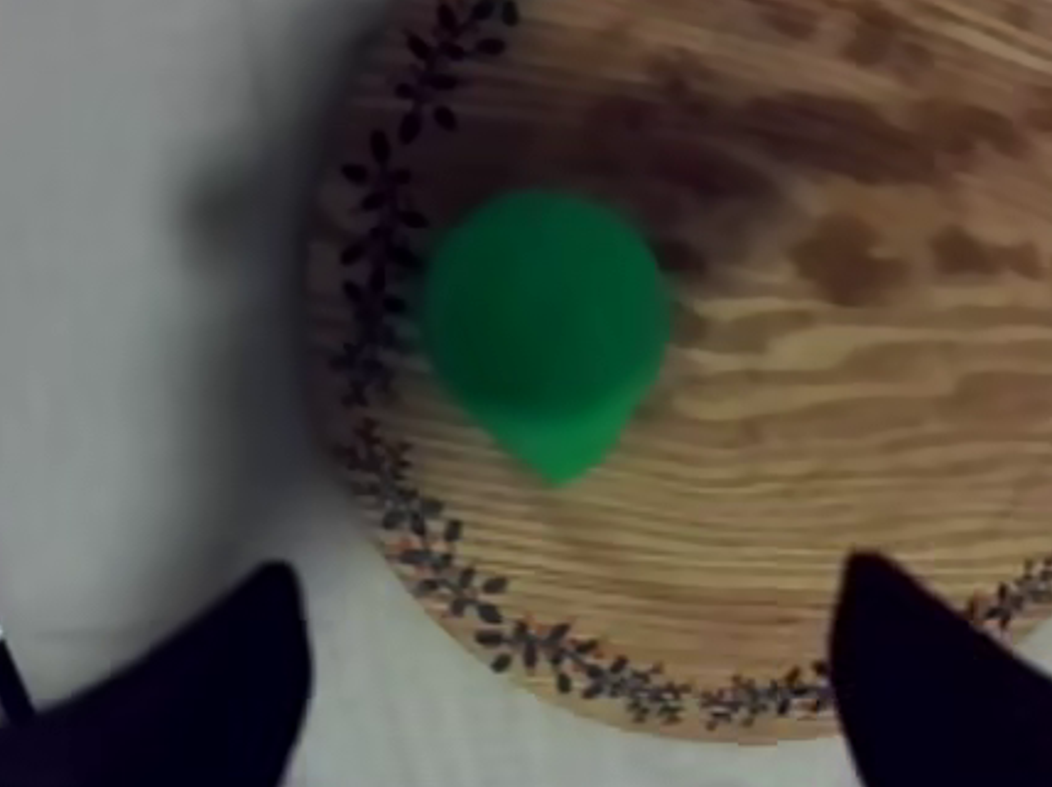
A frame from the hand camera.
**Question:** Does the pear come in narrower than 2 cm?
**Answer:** no

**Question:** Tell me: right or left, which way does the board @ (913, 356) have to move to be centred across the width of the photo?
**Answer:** left

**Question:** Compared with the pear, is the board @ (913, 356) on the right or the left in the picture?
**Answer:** right

